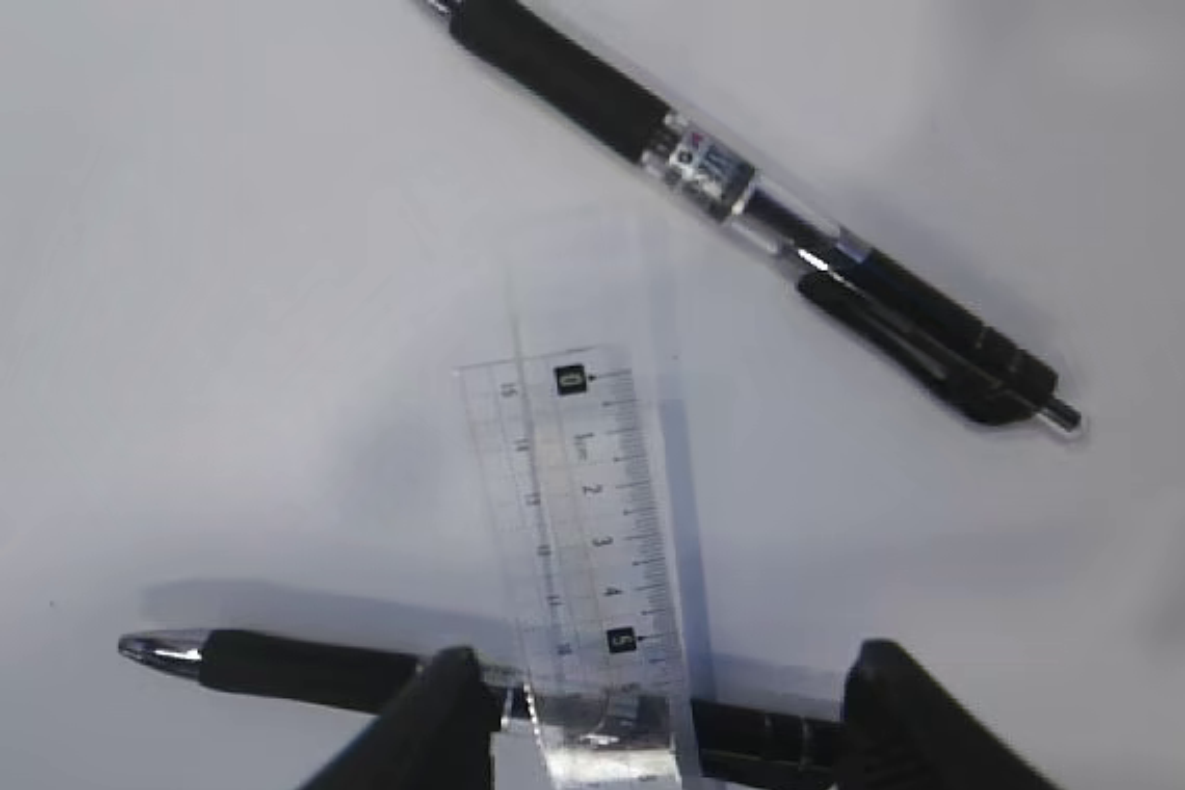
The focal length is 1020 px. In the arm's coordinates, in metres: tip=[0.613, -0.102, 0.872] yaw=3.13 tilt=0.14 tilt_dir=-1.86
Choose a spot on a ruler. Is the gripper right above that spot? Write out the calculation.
Ruler: at (556, 420)
Going straight down, the gripper lands at: (640, 503)
Gap right in the picture ≈ -0.014 m
Gap up in the picture ≈ 0.016 m
Picture right, in the arm's axes = (cos(yaw), sin(yaw)) = (cos(3.13), sin(3.13)) = (-1.000, 0.012)
Picture up, in the arm's axes = (-sin(yaw), cos(yaw)) = (-0.012, -1.000)
Move = gap right * picture right + gap up * picture up = -0.014 * (-1.000, 0.012) + 0.016 * (-0.012, -1.000) = (0.014, -0.016) m
Goal = tip + move = (0.613, -0.102) + (0.014, -0.016) = (0.627, -0.118) m
Distance to move = sqrt(0.014^2 + (-0.016)^2) = 0.021 m
Lined up (within 0.02 m)? 0.021 >= 0.02, so no
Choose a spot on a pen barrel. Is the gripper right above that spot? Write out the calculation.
Pen barrel: at (620, 113)
Going straight down, the gripper lands at: (640, 503)
Gap right in the picture ≈ -0.002 m
Gap up in the picture ≈ 0.066 m
Picture right, in the arm's axes = (cos(yaw), sin(yaw)) = (cos(3.13), sin(3.13)) = (-1.000, 0.012)
Picture up, in the arm's axes = (-sin(yaw), cos(yaw)) = (-0.012, -1.000)
Move = gap right * picture right + gap up * picture up = -0.002 * (-1.000, 0.012) + 0.066 * (-0.012, -1.000) = (0.001, -0.066) m
Goal = tip + move = (0.613, -0.102) + (0.001, -0.066) = (0.614, -0.168) m
Distance to move = sqrt(0.001^2 + (-0.066)^2) = 0.066 m
Lined up (within 0.02 m)? 0.066 >= 0.02, so no
